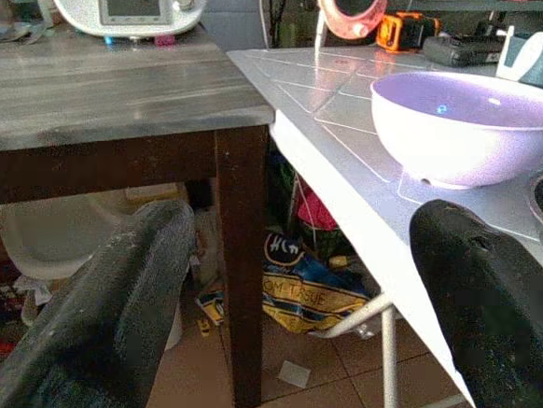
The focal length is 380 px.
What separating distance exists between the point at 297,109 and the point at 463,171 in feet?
0.733

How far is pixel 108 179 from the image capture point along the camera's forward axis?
1.448ft

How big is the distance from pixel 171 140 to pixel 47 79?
21.2cm

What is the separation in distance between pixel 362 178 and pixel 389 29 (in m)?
0.522

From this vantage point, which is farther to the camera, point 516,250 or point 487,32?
point 487,32

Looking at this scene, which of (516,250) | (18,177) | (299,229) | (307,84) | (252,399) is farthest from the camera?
(299,229)

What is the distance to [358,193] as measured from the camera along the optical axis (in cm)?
27.8

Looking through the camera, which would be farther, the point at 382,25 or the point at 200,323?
the point at 200,323

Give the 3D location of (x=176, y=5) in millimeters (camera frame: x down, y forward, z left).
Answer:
(-360, 687, 172)

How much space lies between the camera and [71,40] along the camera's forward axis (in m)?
0.695

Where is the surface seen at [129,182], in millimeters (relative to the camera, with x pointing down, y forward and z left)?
(-25, 451, 167)

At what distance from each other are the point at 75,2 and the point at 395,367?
0.845 metres

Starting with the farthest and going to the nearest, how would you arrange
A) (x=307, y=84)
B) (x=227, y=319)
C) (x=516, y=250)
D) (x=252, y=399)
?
(x=252, y=399) > (x=227, y=319) > (x=307, y=84) > (x=516, y=250)

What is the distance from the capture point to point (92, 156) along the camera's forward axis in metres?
0.416

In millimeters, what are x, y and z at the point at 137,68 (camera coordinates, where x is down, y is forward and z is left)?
(-198, 559, 196)

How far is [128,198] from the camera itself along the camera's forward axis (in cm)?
96.4

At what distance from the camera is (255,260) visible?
1.878 ft

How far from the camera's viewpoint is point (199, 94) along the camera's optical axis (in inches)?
18.21

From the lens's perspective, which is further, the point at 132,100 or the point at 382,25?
the point at 382,25

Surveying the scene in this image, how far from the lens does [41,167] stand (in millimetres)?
407

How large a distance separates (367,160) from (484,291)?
27.0 cm

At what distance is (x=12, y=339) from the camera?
935mm
